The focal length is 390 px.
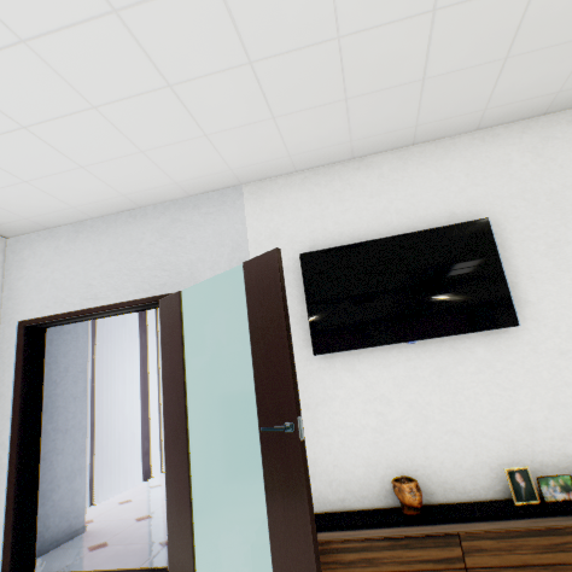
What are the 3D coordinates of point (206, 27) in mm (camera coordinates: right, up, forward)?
(-395, 1299, 1888)

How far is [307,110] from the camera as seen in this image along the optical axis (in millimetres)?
2575

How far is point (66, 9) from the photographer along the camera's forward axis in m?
1.72

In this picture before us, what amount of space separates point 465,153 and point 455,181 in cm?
25

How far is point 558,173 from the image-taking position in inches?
112

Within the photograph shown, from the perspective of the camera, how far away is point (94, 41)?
190 centimetres

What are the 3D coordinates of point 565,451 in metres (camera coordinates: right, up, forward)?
(1.79, -1.06, 2.49)

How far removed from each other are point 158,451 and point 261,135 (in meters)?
6.74

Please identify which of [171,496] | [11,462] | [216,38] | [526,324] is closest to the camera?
[216,38]

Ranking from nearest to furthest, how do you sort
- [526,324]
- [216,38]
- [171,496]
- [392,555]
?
1. [216,38]
2. [392,555]
3. [526,324]
4. [171,496]

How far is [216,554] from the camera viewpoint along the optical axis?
2855mm

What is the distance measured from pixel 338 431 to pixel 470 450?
0.88 m

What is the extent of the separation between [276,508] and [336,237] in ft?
6.38

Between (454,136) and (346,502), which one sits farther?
(454,136)

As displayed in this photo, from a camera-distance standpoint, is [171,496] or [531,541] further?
[171,496]

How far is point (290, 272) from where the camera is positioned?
3167 mm

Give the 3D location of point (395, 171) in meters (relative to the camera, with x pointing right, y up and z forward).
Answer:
(0.90, 0.95, 3.14)

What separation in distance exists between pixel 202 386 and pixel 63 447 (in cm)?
220

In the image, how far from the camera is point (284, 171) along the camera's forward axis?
331 cm

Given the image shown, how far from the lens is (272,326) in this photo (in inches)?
93.3

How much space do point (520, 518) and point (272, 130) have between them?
9.45 ft

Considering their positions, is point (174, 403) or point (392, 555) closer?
point (392, 555)

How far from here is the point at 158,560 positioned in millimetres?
3284
